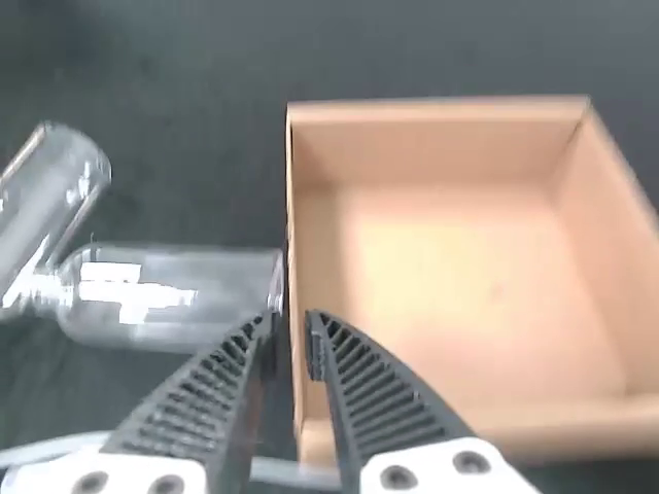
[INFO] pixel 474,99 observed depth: 30cm.
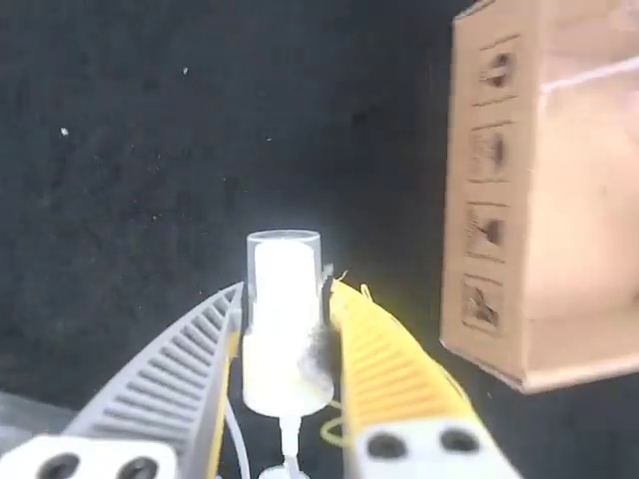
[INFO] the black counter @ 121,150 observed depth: 17cm.
